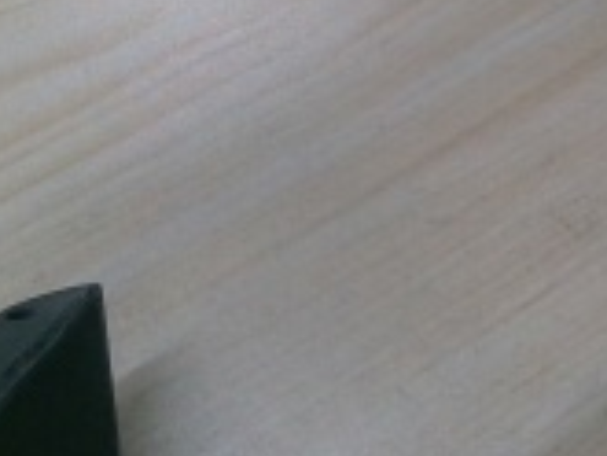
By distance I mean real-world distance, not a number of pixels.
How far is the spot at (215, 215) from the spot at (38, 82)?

4.2 cm

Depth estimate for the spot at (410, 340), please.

11.3 cm

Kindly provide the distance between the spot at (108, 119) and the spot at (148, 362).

4.5 cm

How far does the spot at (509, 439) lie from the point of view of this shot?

10.4 cm

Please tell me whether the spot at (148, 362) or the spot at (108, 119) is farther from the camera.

the spot at (108, 119)

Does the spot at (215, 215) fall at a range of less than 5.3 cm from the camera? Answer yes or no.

no

